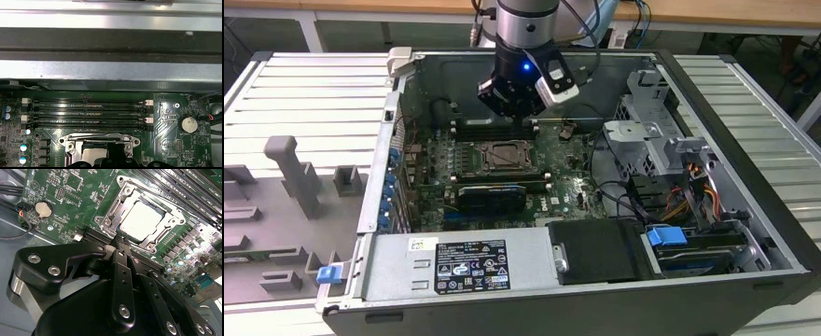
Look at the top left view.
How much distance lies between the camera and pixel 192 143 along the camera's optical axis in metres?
0.201

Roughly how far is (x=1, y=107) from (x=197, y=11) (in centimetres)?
31.4

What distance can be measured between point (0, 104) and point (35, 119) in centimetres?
5.2

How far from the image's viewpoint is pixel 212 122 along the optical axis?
8.50 inches

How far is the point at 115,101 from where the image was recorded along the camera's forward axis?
20.1 cm

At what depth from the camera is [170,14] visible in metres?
0.252

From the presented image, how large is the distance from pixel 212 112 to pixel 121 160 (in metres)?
0.171

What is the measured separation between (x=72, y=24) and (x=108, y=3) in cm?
6.5

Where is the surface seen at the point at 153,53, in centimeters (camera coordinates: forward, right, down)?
(5.8, 1.5, -1.1)

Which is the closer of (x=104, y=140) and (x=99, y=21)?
(x=104, y=140)

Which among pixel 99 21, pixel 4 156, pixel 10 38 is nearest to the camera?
pixel 10 38

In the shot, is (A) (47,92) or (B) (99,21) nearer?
(A) (47,92)

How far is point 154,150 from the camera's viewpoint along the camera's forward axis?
197mm

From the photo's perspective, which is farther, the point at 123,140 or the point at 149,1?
the point at 149,1

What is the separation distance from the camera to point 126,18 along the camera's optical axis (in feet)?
0.818

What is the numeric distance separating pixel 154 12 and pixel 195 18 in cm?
6.6

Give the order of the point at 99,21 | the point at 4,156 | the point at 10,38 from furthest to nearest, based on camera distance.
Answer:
the point at 99,21, the point at 4,156, the point at 10,38

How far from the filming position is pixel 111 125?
0.648 feet

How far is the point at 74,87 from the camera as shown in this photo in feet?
0.611

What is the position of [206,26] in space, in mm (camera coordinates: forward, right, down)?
(252, 149, -89)

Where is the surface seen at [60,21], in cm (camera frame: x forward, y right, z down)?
(24.4, -7.8, -9.5)

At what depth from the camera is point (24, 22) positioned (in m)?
0.240

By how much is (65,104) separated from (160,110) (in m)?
0.123
